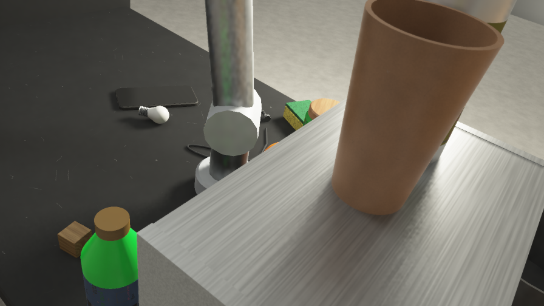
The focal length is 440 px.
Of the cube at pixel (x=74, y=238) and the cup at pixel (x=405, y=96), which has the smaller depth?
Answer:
The cup.
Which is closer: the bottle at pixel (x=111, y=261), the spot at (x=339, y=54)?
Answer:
The bottle at pixel (x=111, y=261).
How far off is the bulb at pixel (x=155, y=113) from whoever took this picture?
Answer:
29.9 inches.
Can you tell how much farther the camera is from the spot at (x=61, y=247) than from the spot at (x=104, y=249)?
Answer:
5.6 inches.
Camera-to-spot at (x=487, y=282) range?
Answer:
9.0 inches.
